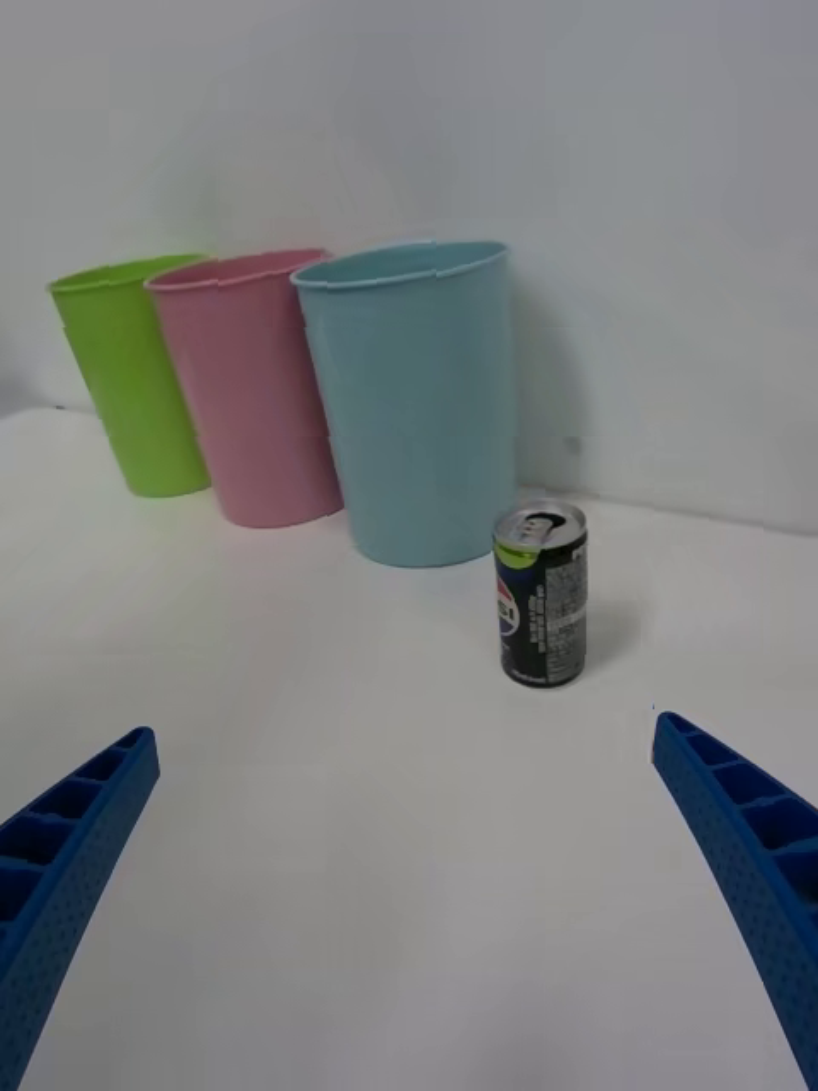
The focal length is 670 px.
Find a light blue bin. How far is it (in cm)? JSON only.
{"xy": [414, 399], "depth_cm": 46.1}
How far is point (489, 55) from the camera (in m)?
0.477
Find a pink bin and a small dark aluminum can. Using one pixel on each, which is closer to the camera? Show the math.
Pink bin: pixel (258, 384), depth: about 55.1 cm
Small dark aluminum can: pixel (542, 592), depth: about 36.4 cm
Comparison: 36.4 < 55.1
Closer: small dark aluminum can
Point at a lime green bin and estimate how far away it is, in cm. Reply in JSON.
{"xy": [133, 374], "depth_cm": 64.7}
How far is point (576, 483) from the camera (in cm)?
60.6
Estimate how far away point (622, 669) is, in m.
0.409
